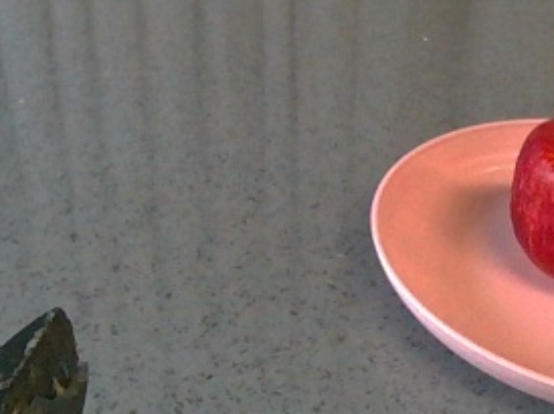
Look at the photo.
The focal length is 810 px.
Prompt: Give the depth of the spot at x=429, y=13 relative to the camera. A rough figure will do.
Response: 64 cm

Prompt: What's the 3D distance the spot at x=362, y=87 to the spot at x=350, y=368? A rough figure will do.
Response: 26 cm

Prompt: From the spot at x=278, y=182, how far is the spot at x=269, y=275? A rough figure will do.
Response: 8 cm

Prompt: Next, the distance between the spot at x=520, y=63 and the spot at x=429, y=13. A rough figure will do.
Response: 11 cm

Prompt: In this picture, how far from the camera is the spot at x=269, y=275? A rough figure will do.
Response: 36 cm

